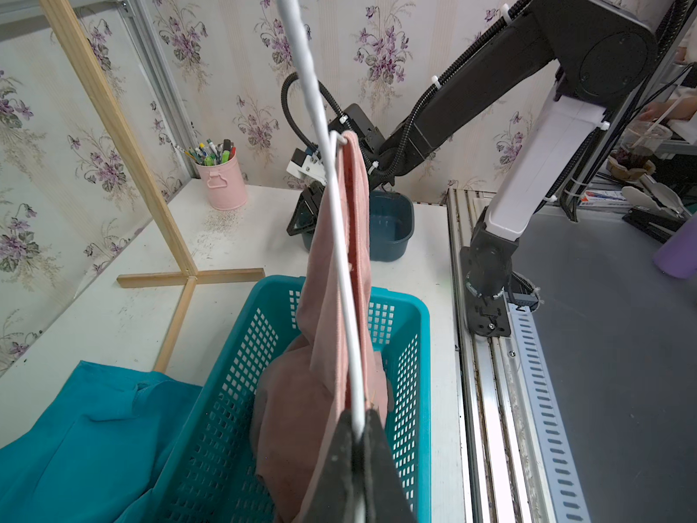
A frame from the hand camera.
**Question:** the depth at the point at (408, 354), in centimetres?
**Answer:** 41.7

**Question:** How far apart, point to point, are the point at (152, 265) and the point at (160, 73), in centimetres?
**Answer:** 43.2

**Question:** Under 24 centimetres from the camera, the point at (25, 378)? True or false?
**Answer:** false

